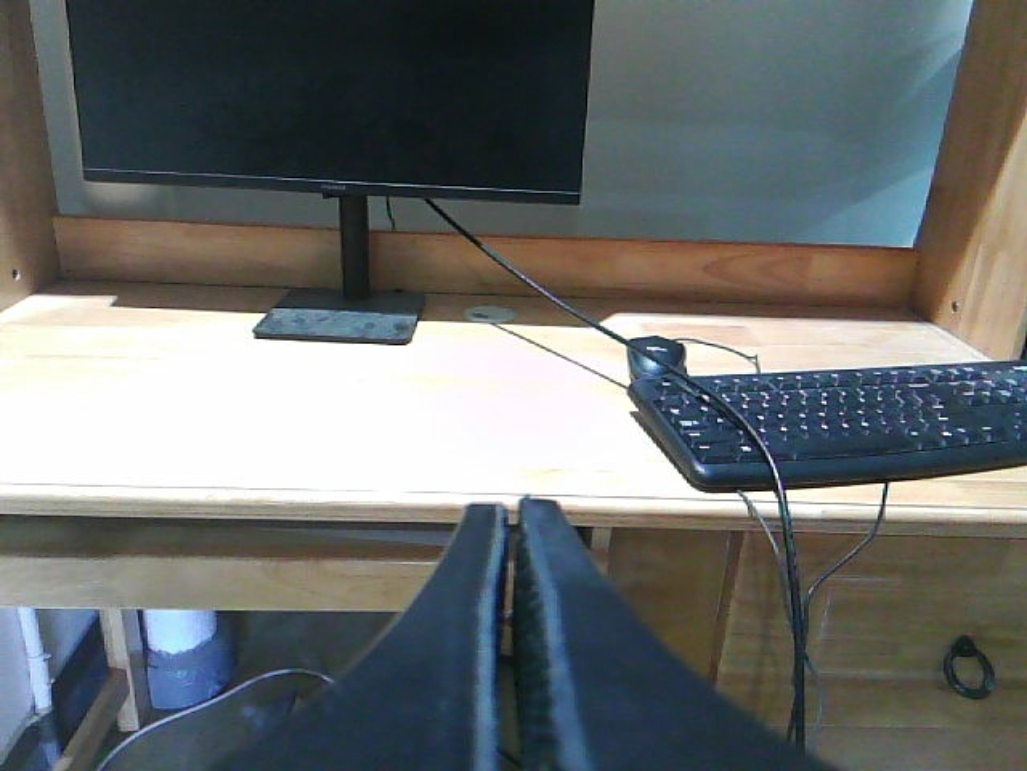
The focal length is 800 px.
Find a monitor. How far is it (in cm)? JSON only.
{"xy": [329, 97], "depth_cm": 83.8}
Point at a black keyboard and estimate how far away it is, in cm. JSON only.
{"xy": [851, 421], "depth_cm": 68.1}
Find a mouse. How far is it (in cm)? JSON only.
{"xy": [657, 358], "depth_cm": 80.5}
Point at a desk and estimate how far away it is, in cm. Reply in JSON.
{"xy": [323, 418], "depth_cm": 69.8}
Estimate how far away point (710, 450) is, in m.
0.63
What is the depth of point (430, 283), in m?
1.07
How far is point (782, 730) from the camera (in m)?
0.71
